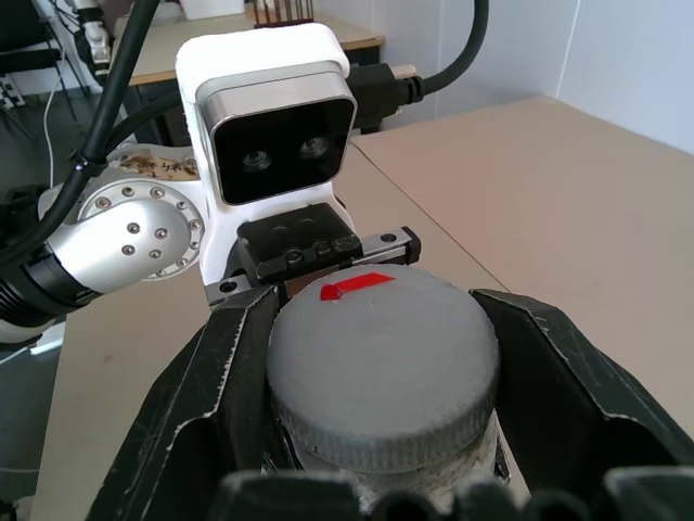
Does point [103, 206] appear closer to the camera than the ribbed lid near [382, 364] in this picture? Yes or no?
No
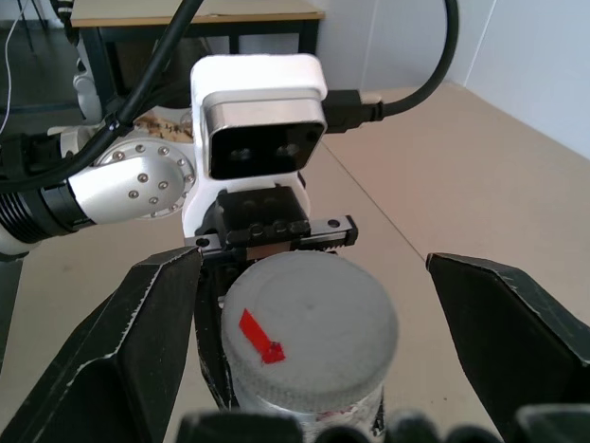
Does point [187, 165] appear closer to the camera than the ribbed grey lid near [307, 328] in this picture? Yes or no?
No
